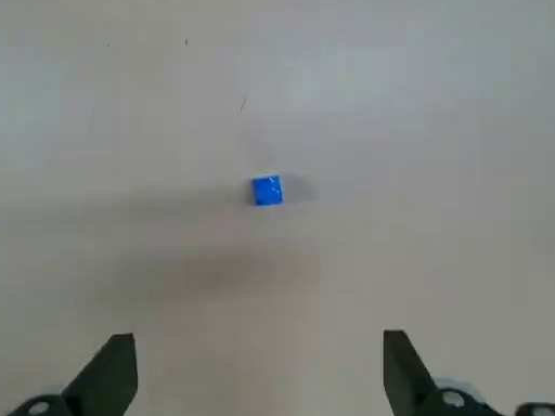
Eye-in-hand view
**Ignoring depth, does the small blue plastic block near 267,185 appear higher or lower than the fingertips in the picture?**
Higher.

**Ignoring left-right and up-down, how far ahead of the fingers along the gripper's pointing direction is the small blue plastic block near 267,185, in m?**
0.328 m.

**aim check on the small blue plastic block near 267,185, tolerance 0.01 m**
No.

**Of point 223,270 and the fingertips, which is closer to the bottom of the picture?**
The fingertips.

